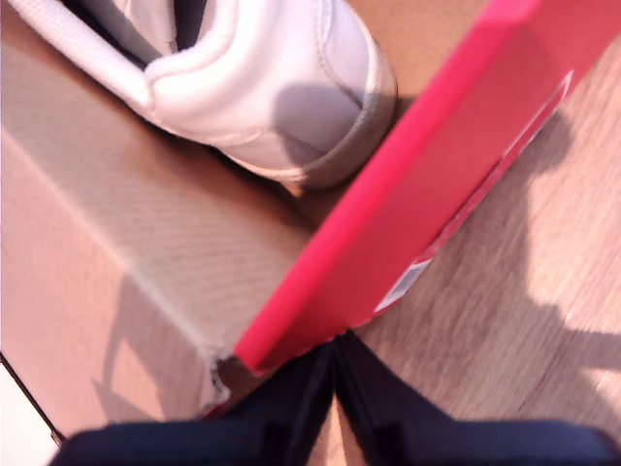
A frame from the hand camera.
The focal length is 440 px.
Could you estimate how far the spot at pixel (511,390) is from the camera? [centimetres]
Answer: 16.8
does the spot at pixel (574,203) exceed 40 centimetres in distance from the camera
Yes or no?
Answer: no
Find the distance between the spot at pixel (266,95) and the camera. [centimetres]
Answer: 11.8
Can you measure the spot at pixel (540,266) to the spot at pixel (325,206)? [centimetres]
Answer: 8.7
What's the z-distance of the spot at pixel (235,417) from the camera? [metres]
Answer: 0.080
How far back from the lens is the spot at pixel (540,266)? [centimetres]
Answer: 16.4
